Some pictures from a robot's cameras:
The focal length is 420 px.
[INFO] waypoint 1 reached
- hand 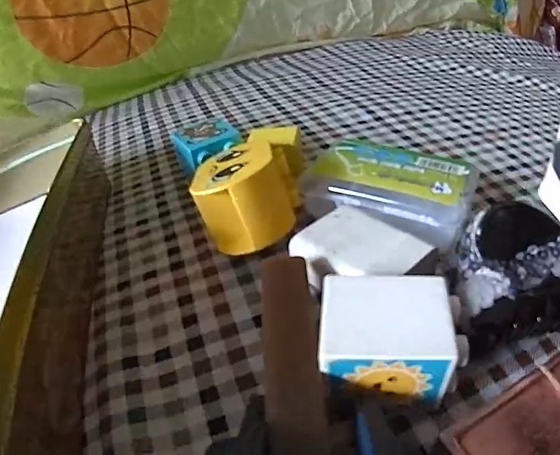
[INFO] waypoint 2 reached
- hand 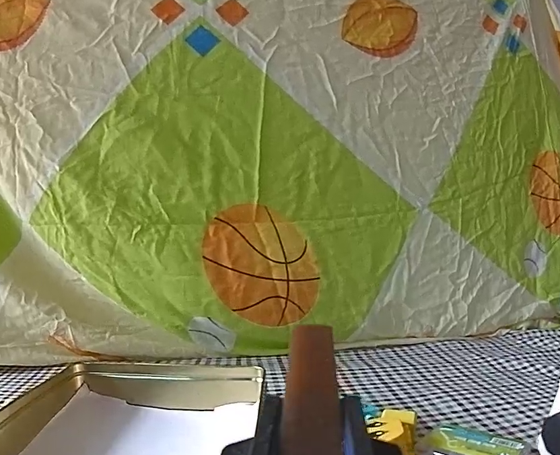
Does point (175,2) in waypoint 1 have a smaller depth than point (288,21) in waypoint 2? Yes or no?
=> Yes.
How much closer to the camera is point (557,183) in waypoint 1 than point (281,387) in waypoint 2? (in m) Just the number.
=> 0.331
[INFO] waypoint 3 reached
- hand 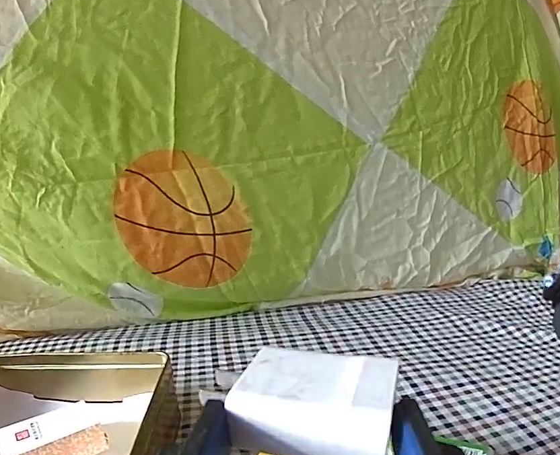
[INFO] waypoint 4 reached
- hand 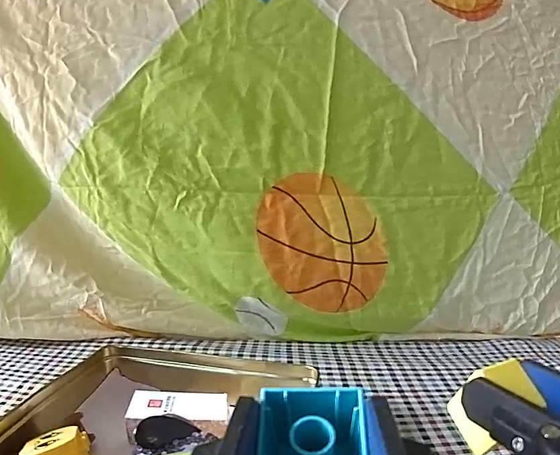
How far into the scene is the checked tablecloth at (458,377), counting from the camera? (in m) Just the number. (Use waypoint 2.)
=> 0.450
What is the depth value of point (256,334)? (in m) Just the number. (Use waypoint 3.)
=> 0.445
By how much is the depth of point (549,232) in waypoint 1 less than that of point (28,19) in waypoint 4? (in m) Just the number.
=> 0.264
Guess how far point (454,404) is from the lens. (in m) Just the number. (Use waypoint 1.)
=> 0.117
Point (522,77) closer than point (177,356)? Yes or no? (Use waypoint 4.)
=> No.
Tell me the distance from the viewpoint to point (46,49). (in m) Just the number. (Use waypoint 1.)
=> 0.341
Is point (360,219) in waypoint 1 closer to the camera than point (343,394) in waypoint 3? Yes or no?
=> No.
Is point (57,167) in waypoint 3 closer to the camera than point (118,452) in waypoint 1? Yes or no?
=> No.
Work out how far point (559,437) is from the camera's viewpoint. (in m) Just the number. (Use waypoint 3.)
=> 0.222
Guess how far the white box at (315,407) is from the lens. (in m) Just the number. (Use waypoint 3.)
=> 0.103
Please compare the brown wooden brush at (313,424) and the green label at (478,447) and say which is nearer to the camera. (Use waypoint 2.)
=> brown wooden brush
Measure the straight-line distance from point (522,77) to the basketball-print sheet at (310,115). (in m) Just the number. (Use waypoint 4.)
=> 0.313
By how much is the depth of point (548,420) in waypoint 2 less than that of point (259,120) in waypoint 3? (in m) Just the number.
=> 0.344
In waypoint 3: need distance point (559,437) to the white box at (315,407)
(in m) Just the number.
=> 0.252
